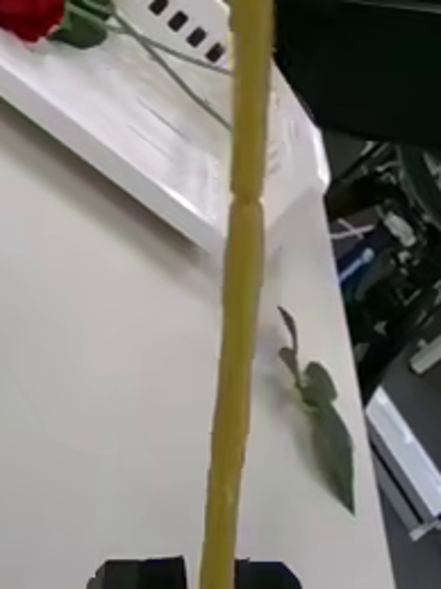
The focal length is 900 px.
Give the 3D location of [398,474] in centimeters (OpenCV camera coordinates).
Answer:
(46.9, 46.2, 247.0)

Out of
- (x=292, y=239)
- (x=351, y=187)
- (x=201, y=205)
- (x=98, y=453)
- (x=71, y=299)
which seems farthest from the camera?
(x=351, y=187)

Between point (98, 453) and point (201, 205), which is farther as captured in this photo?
point (201, 205)

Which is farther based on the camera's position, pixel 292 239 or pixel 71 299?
pixel 292 239

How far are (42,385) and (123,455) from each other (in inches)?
2.41

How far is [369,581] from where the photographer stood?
2.047 ft

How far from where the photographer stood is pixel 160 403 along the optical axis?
577 millimetres

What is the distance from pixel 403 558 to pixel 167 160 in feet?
5.818

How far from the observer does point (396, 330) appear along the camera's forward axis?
3.513ft

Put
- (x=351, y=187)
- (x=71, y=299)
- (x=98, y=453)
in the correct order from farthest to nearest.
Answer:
(x=351, y=187) → (x=71, y=299) → (x=98, y=453)

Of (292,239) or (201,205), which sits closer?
(201,205)

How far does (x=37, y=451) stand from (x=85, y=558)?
0.189ft

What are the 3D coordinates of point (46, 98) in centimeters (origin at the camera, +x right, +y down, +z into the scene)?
(-12.4, -14.0, 62.3)

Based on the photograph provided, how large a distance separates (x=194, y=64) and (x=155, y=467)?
0.469m

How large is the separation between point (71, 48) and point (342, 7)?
0.700m

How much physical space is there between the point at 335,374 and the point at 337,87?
667 millimetres

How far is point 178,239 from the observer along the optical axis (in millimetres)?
724

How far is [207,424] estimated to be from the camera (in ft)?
1.965

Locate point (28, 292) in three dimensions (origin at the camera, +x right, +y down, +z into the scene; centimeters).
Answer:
(-11.6, -0.2, 54.5)

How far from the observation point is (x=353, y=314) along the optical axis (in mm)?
1052

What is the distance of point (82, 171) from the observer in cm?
68.1

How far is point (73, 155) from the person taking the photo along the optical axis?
68.7 centimetres

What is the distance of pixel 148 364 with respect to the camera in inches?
23.23
